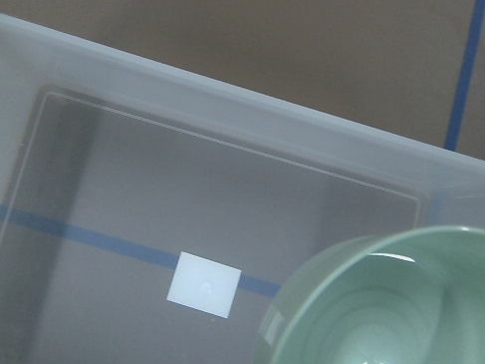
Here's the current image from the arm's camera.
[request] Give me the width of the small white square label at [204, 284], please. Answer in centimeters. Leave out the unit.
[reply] 4.5
